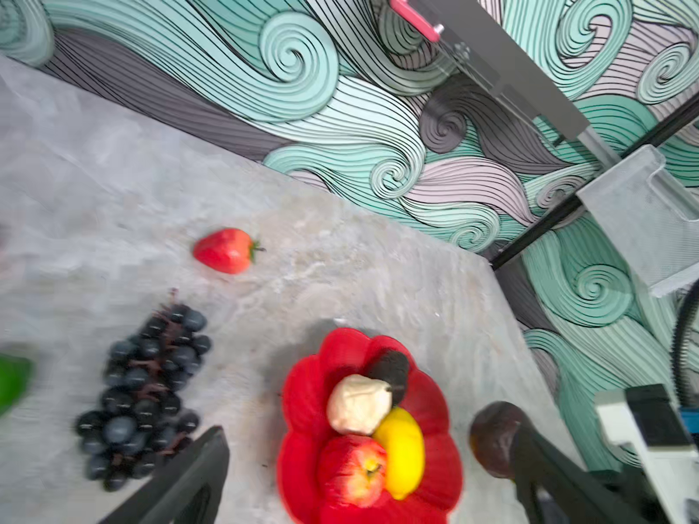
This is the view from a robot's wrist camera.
[request] If the gripper slid straight sideways into the dark fruit seen at (x=91, y=421), which side of the dark fruit seen at (x=91, y=421), as the camera sees it, would take the hit, right or left? Return JSON.
[reply] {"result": "right"}
[request] Starting above the dark fruit seen at (x=91, y=421), does the gripper need to move left in the image to reach the small yellow fruit seen at (x=396, y=433)? Return JSON.
[reply] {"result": "no"}
